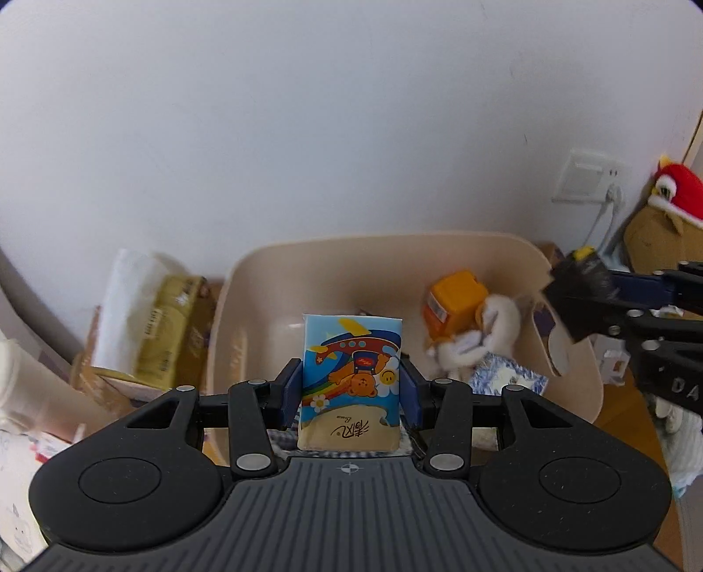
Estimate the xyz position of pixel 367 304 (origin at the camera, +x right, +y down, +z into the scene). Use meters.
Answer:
(0.014, 0.010, 0.362)

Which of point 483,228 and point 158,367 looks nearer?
point 158,367

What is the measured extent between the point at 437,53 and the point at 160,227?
0.33 meters

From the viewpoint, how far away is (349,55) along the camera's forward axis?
22.8 centimetres

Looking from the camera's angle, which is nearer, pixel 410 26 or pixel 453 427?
pixel 453 427

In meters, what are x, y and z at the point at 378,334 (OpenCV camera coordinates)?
(0.010, 0.016, 0.134)

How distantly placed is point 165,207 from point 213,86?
0.450 feet

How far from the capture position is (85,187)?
23.7 centimetres

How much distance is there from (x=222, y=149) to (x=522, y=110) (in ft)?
1.04

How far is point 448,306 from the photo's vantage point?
306mm

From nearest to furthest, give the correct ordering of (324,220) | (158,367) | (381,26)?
(381,26) → (158,367) → (324,220)

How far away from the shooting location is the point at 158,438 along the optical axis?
6.3 centimetres

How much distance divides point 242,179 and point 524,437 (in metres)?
0.32

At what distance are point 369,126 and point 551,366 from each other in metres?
0.29

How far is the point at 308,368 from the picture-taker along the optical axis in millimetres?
131

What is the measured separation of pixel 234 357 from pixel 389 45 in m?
0.30

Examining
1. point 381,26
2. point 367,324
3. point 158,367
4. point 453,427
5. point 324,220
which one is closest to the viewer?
point 453,427

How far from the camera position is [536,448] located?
6.0 cm

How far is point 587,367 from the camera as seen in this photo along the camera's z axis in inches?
8.79

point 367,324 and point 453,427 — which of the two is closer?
point 453,427

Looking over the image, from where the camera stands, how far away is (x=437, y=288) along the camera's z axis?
31.7cm

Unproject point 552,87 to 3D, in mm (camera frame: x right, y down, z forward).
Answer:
(222, -233, 258)

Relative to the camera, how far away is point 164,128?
0.766ft
